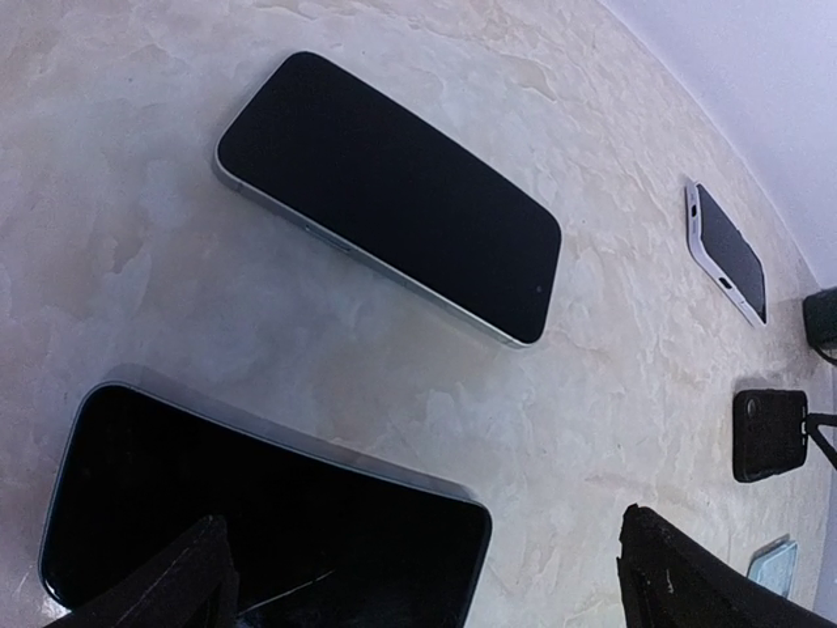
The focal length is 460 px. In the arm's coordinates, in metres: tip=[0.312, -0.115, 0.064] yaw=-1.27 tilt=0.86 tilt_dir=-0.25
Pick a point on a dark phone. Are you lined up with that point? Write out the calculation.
Dark phone: pixel (768, 418)
Spot straight below the gripper: (345, 510)
Error right in the picture ≈ 0.373 m
Error up in the picture ≈ 0.010 m
Picture right, in the arm's axes = (cos(yaw), sin(yaw)) = (cos(-1.27), sin(-1.27)) = (0.296, -0.955)
Picture up, in the arm's axes = (-sin(yaw), cos(yaw)) = (0.955, 0.296)
Move = error right * picture right + error up * picture up = 0.373 * (0.296, -0.955) + 0.010 * (0.955, 0.296) = (0.120, -0.353) m
Goal = tip + move = (0.312, -0.115) + (0.120, -0.353) = (0.432, -0.468) m
Distance to move = sqrt(0.120^2 + (-0.353)^2) = 0.373 m
Lined up (within 0.02 m)? 0.373 >= 0.02, so no
